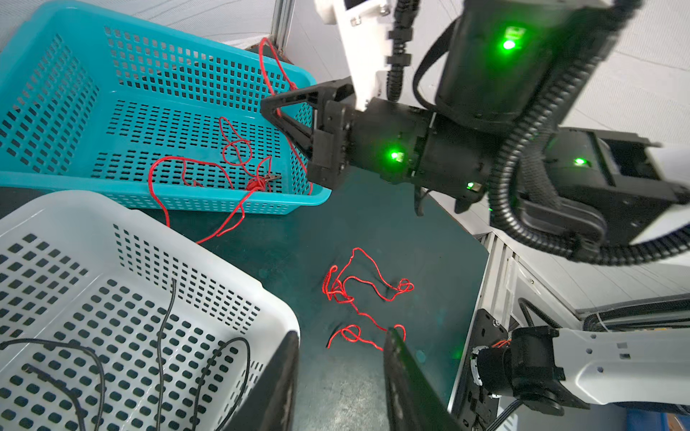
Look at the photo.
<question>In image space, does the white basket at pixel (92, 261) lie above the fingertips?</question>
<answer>Yes.</answer>
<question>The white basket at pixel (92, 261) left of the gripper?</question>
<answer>yes</answer>
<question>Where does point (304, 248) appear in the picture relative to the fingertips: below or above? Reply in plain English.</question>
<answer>Point (304, 248) appears above the fingertips in the picture.</answer>
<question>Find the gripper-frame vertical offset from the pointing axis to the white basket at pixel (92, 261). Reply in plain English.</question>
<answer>The TCP, moving up or down in the gripper's own frame to center on the white basket at pixel (92, 261), needs to go 7.5 centimeters down.</answer>
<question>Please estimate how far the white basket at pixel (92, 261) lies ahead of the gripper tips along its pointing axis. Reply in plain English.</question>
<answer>Along the tool axis, the white basket at pixel (92, 261) sits beyond the tool tip by 14.3 centimeters.</answer>
